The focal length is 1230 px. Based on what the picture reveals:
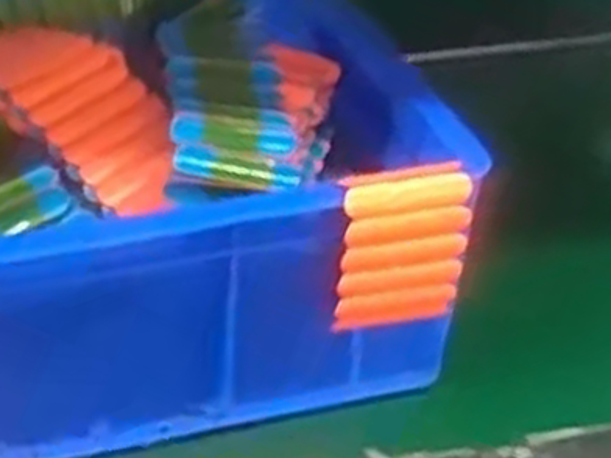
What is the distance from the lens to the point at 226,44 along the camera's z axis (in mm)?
722

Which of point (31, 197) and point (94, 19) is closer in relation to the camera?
point (31, 197)

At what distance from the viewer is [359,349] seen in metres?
0.656

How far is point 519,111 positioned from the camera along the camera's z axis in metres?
1.973

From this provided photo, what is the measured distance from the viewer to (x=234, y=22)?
73.7cm

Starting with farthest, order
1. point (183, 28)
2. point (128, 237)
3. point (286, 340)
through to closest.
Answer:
1. point (183, 28)
2. point (286, 340)
3. point (128, 237)

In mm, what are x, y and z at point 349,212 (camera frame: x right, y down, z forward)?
(21, -8, 585)

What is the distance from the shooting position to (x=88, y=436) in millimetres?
633

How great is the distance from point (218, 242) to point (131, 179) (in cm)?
8.3

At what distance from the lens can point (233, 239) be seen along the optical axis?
0.581 m

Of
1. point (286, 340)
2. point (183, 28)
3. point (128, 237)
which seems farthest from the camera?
point (183, 28)

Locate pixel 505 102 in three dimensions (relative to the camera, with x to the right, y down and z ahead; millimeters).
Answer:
(311, -199, 1978)

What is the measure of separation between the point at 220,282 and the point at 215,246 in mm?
26

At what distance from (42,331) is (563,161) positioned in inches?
58.29

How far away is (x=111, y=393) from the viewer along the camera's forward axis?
625mm

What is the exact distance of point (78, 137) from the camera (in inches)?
25.69

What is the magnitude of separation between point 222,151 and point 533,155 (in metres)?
1.418

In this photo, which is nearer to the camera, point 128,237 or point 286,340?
point 128,237

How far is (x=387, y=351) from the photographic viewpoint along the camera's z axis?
0.662 metres

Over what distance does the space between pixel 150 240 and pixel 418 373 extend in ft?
0.600

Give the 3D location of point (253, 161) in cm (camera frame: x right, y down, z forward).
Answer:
(-2.6, -3.4, 61.6)

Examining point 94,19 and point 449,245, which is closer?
point 449,245

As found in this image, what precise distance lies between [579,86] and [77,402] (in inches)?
56.73
